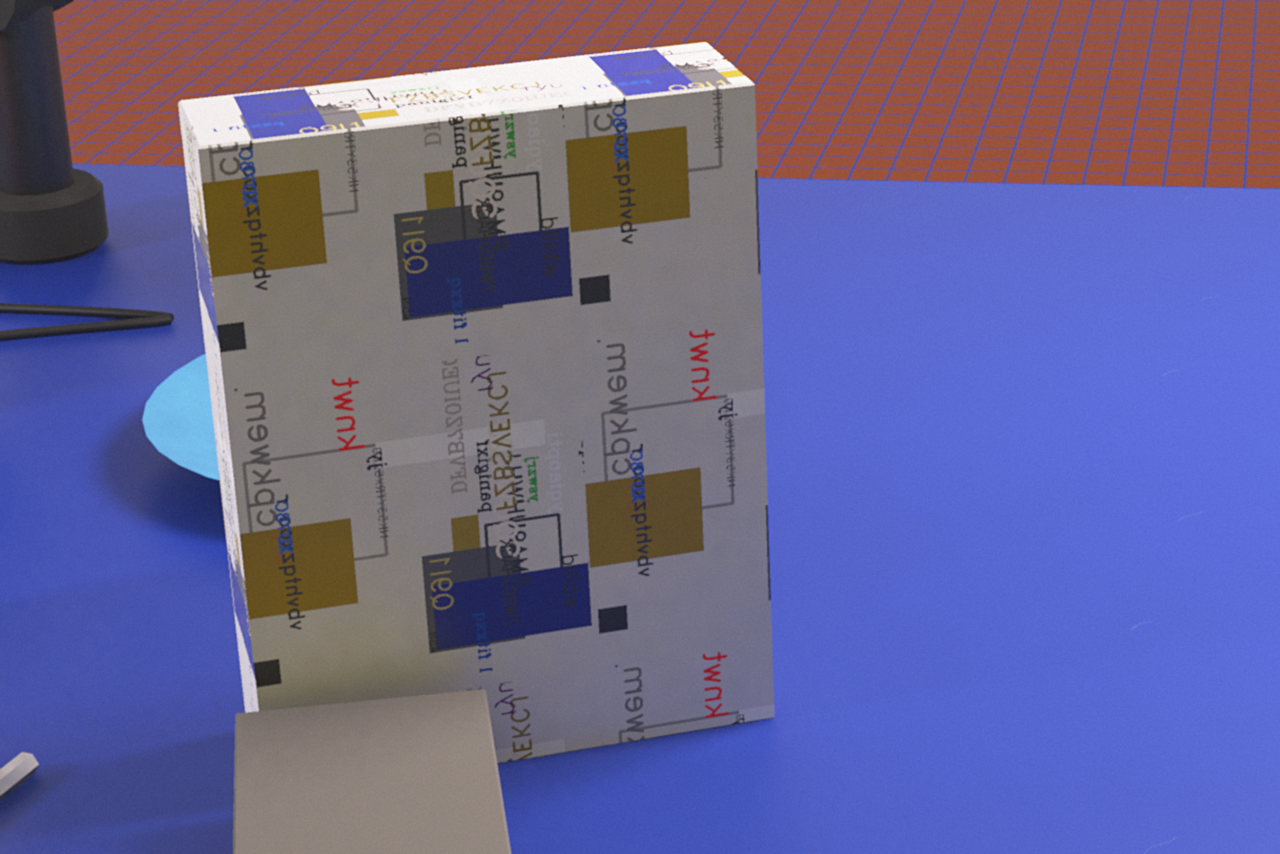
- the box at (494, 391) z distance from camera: 36.8 inches.
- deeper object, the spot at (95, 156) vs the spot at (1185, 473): The spot at (95, 156).
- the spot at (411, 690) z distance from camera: 38.1 inches.
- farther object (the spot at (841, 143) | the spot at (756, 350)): The spot at (841, 143).
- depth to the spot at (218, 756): 39.4 inches.
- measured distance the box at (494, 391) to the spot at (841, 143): 129.7 inches.
